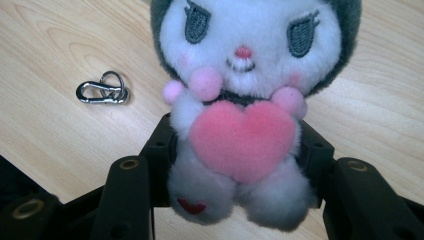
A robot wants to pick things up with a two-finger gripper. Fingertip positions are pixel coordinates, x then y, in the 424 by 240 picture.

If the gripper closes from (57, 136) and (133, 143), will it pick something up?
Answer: No

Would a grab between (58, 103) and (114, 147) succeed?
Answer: No

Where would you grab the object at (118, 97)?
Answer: [[106, 61], [106, 114]]

